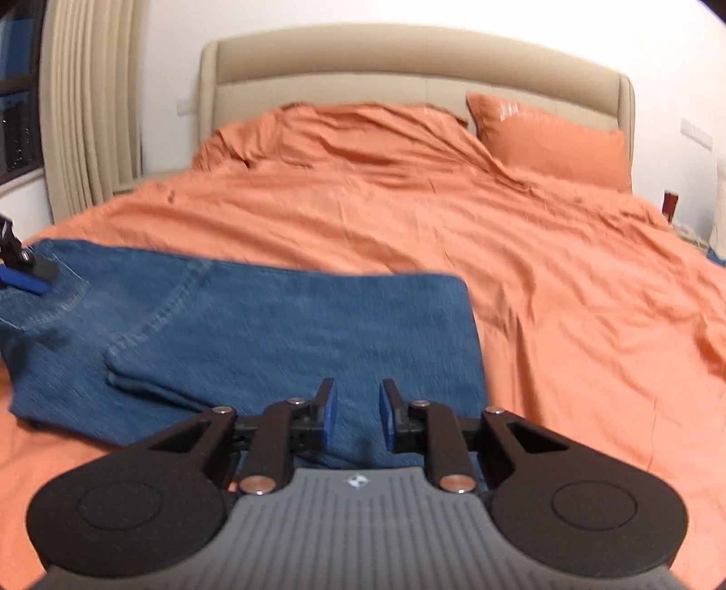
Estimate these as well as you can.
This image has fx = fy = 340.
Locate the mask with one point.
No mask in this image
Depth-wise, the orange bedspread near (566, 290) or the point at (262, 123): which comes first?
The orange bedspread near (566, 290)
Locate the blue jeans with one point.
(290, 326)
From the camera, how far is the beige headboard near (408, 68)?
1061 mm
